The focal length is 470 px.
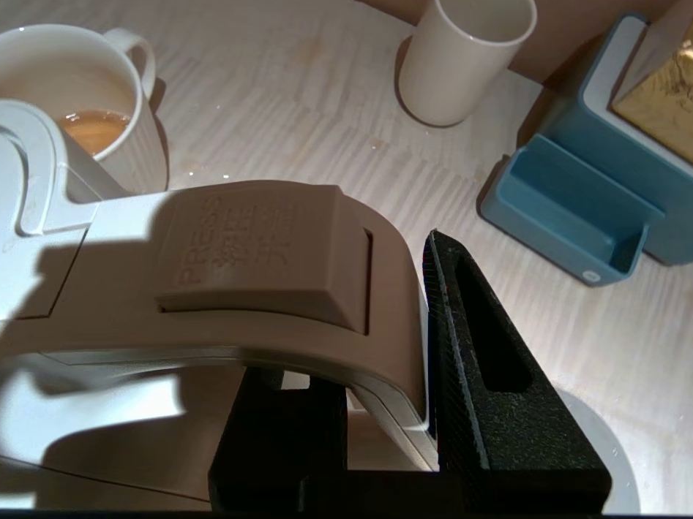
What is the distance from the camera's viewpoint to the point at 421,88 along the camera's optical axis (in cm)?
36.2

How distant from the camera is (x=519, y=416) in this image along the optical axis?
0.237 ft

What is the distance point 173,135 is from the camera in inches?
13.76

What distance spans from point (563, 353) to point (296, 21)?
1.147 ft

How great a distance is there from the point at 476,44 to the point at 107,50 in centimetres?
22.1

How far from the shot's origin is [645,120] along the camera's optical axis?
30.7 centimetres

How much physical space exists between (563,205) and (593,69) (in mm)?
104

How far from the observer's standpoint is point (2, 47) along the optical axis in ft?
0.810

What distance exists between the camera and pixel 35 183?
0.275ft

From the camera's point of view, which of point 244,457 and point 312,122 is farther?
point 312,122

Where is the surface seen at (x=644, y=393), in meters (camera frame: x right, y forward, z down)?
(0.223, 0.353, 0.101)

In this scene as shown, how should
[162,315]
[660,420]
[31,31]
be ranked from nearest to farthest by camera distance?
[162,315] → [31,31] → [660,420]

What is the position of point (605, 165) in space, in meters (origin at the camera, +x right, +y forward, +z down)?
(0.186, 0.340, -0.067)

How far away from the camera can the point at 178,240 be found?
0.062 m

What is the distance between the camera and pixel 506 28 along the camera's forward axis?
0.338 meters

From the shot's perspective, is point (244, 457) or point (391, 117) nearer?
point (244, 457)

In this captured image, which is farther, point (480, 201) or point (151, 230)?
point (480, 201)

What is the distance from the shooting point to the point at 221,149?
0.353 meters

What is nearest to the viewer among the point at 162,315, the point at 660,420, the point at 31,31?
the point at 162,315

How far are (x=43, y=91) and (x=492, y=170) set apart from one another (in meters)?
0.320

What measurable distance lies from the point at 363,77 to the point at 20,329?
378mm

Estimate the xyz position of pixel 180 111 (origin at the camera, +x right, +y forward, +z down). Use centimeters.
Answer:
(-12.7, 35.8, -11.2)

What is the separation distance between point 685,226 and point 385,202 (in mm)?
223
